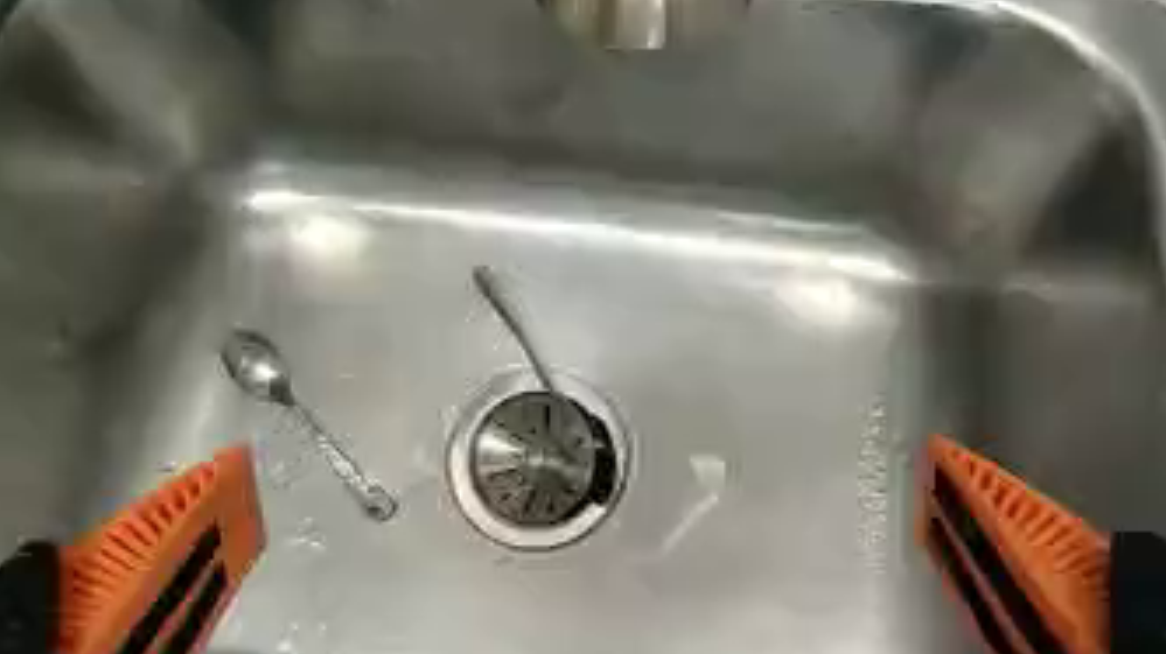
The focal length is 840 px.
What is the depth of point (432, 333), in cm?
56.2
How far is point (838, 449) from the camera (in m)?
0.527
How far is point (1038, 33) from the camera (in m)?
0.394
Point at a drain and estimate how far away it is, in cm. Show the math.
Position in the image: (537, 463)
Edges: (498, 541), (576, 385)
Apparent span = sqrt((576 - 498)^2 + (541 - 385)^2) = 174 px
Real span ≈ 10.9 cm
Distance from the camera = focal length * real span / apparent span = 840 * 10.9 / 174 = 52.6 cm
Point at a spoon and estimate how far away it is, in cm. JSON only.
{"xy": [250, 358], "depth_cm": 54.1}
